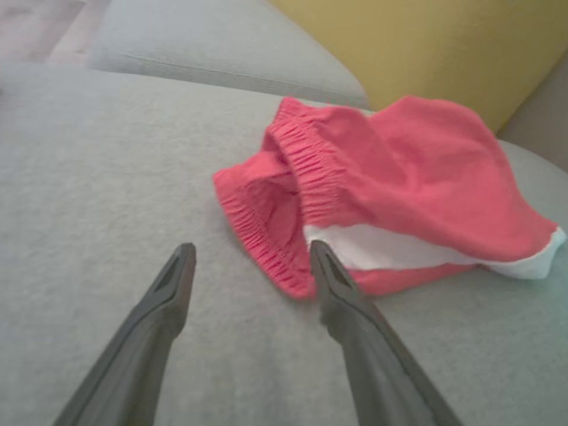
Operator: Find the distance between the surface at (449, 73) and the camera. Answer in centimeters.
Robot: About 58.5 cm from the camera.
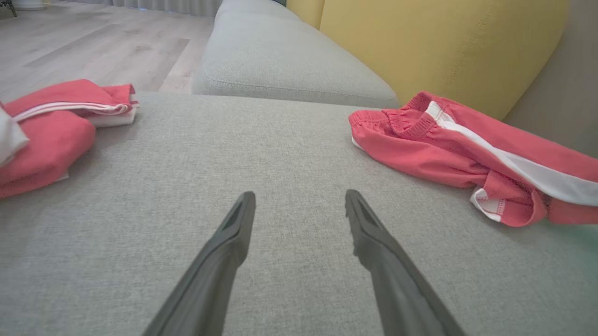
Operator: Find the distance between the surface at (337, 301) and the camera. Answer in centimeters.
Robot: About 14.6 cm from the camera.
